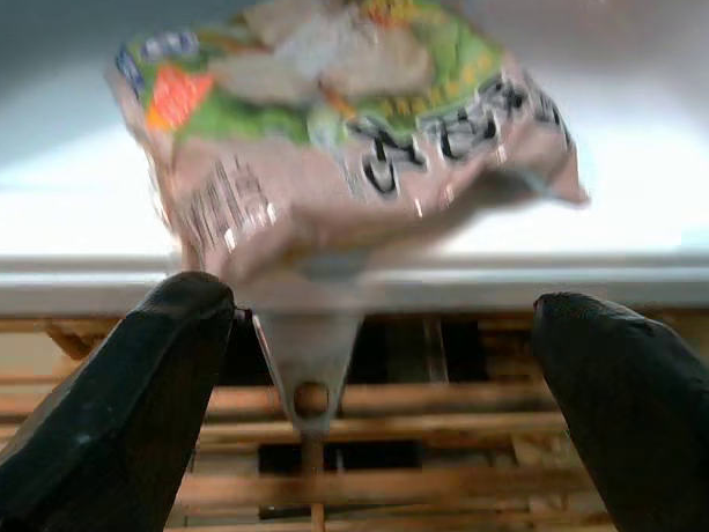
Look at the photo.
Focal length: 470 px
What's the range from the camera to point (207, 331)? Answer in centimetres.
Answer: 8.2 cm.
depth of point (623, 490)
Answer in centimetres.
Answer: 7.3 cm.
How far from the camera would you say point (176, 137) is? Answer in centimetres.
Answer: 14.5 cm.
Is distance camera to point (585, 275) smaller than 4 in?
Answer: No.
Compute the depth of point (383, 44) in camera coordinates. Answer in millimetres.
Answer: 170 mm.
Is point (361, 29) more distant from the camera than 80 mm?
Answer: Yes.
